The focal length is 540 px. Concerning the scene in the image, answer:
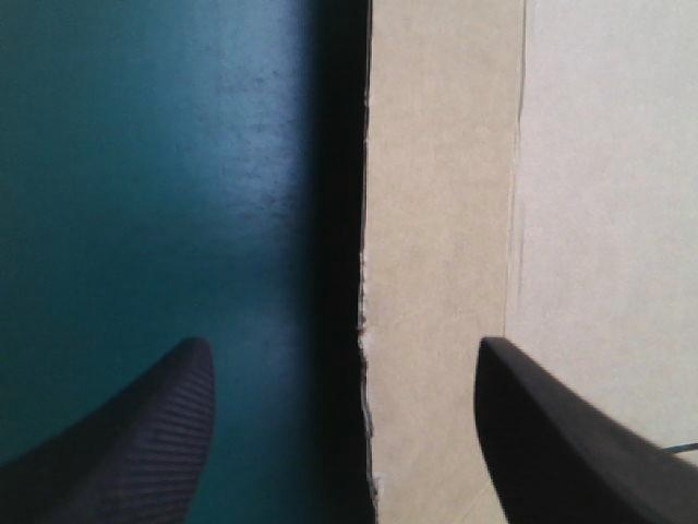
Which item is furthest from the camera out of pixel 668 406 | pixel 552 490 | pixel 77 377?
pixel 668 406

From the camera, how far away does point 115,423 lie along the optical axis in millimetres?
81

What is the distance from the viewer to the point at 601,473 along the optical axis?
2.73 inches

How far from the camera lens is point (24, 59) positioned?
18.4cm

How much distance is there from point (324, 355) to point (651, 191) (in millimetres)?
170

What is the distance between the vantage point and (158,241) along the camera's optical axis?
20.2 cm

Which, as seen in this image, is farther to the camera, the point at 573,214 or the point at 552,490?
the point at 573,214

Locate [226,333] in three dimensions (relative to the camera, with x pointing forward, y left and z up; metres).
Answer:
(0.213, 0.047, -0.039)

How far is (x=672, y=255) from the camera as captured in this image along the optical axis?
0.864 feet

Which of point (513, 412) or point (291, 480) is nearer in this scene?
point (513, 412)

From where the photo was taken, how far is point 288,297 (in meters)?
0.217

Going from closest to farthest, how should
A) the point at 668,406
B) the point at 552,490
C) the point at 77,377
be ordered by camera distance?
the point at 552,490 < the point at 77,377 < the point at 668,406

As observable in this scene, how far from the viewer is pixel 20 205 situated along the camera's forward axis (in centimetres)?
18.9

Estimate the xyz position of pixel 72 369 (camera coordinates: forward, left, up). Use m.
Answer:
(0.200, 0.100, -0.049)

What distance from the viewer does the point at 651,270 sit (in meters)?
0.262

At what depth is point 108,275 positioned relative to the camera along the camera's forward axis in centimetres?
19.9

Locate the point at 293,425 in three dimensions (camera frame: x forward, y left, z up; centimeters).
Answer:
(22.4, 2.1, -7.9)

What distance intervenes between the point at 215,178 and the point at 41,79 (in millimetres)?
66

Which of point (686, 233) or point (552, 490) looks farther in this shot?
point (686, 233)

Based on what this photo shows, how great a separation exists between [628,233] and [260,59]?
18.5 centimetres

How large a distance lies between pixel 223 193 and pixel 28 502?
0.153m

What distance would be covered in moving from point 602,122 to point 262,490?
21.6 cm

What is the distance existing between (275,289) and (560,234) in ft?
0.430
